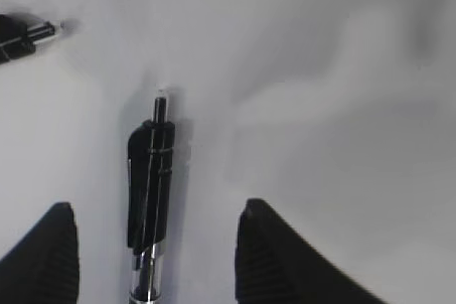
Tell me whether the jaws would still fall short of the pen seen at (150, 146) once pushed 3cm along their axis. yes
